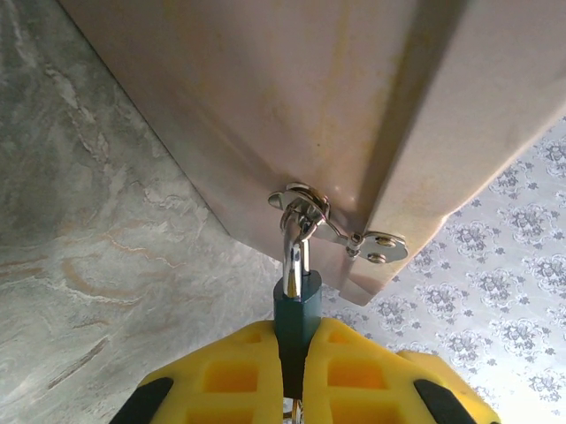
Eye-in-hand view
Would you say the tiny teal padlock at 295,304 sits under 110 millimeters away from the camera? Yes.
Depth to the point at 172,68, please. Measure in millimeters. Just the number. 69
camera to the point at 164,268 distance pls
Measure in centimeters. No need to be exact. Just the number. 15
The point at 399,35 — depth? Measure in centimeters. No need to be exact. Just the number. 4
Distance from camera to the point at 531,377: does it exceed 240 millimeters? Yes.
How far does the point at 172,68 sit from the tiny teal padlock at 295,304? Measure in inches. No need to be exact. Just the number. 2
